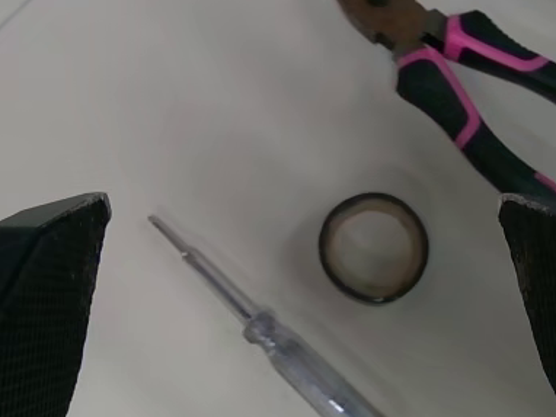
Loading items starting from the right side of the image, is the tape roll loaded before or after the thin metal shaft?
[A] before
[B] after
[A]
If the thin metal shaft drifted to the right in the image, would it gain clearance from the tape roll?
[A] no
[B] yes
[A]
